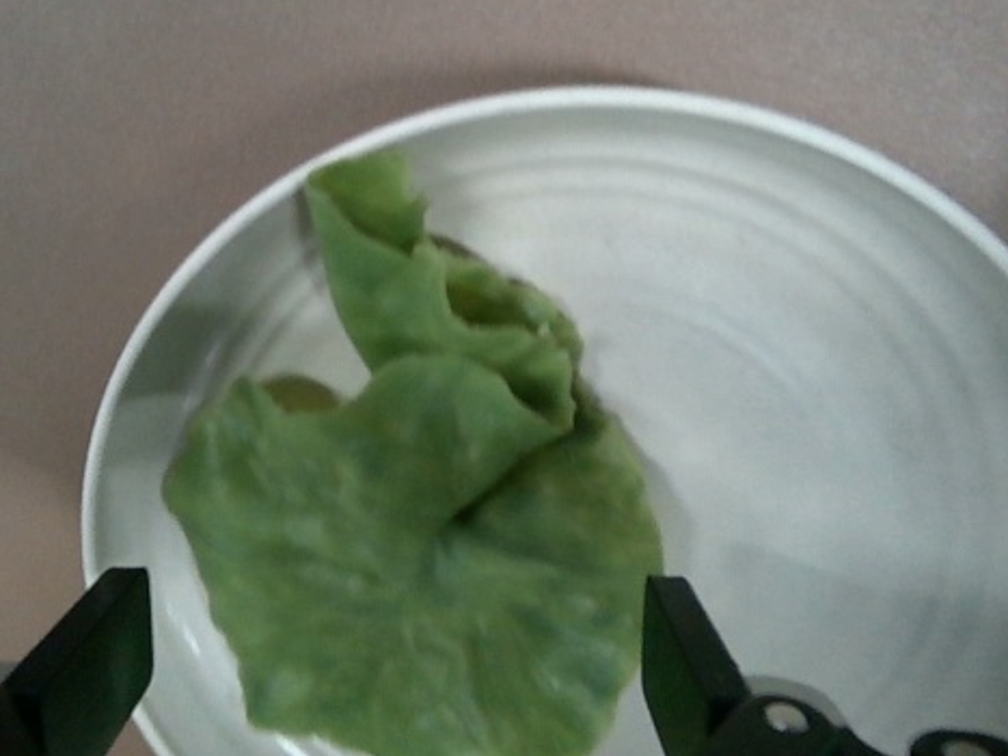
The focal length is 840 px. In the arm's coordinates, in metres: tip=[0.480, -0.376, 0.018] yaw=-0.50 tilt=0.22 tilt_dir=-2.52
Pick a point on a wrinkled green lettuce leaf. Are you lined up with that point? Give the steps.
Wrinkled green lettuce leaf: at (428, 549)
Where the gripper would land: (405, 588)
Gap right in the picture ≈ 0.005 m
Gap up in the picture ≈ 0.011 m
Picture right, in the arm's axes = (cos(yaw), sin(yaw)) = (cos(-0.50), sin(-0.50)) = (0.878, -0.479)
Picture up, in the arm's axes = (-sin(yaw), cos(yaw)) = (0.479, 0.878)
Move = gap right * picture right + gap up * picture up = 0.005 * (0.878, -0.479) + 0.011 * (0.479, 0.878) = (0.010, 0.007) m
Target = tip + move = (0.480, -0.376) + (0.010, 0.007) = (0.490, -0.369) m
Length of the move = sqrt(0.010^2 + 0.007^2) = 0.012 m
Lined up (within 0.02 m)? 0.012 < 0.02, so yes
